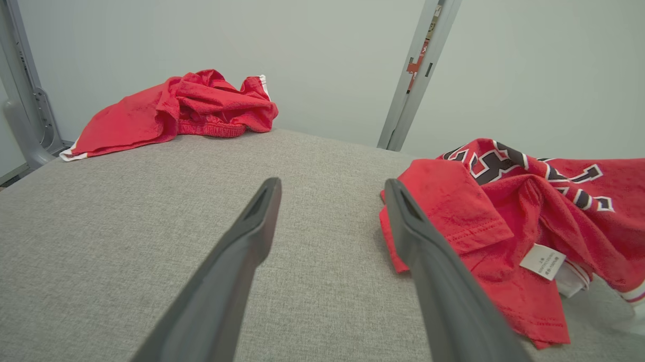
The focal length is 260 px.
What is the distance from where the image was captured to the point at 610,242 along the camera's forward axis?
200mm

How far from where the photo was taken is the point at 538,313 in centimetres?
20.8

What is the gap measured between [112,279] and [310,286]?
0.477 ft

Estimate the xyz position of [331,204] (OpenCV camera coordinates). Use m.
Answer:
(0.010, 0.026, 0.291)

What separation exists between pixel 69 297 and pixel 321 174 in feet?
0.838

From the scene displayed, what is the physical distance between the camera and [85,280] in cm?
18.0

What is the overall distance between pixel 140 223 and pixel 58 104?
80.6 centimetres

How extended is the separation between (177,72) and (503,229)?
763mm

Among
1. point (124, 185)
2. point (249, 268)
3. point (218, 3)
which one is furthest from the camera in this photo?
point (218, 3)

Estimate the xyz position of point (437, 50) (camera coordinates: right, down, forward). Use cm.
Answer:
(28.6, -32.6, 62.2)

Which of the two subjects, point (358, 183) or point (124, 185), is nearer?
point (124, 185)

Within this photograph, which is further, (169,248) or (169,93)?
(169,93)

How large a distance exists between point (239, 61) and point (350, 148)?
0.415m

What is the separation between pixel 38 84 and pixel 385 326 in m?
1.029

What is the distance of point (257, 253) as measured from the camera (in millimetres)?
81

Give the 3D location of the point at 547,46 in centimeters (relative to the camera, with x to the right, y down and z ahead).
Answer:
(56.3, -33.7, 60.7)

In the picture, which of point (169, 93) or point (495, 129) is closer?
point (169, 93)

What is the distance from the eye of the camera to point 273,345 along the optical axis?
0.566 feet

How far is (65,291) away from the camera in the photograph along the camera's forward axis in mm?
172

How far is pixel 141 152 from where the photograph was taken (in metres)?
0.317

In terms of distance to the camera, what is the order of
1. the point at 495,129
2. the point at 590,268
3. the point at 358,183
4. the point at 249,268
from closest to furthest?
the point at 249,268
the point at 590,268
the point at 358,183
the point at 495,129

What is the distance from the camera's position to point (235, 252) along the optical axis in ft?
0.234

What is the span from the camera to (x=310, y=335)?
182 millimetres
